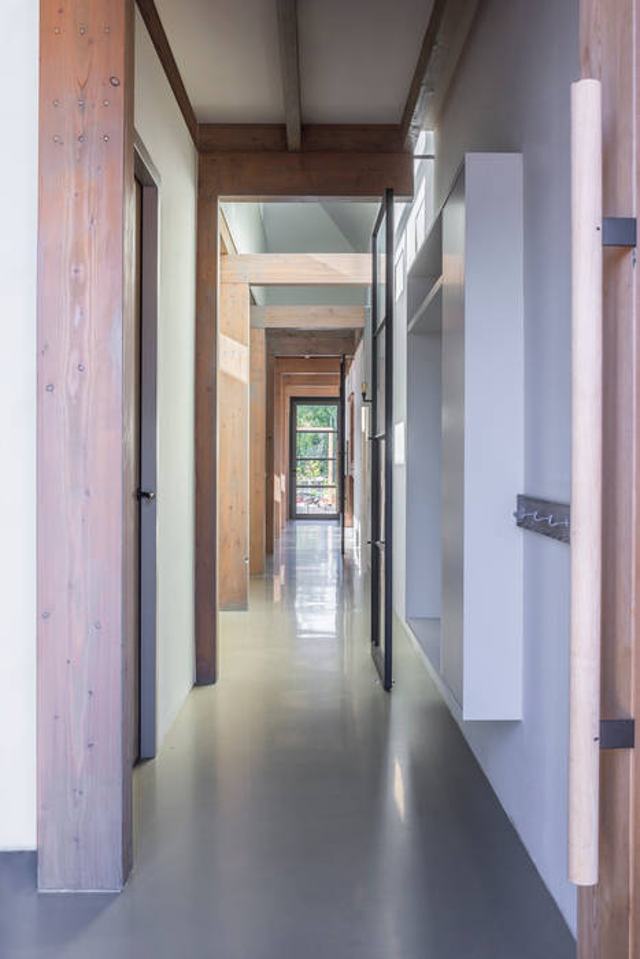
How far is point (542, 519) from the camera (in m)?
2.145
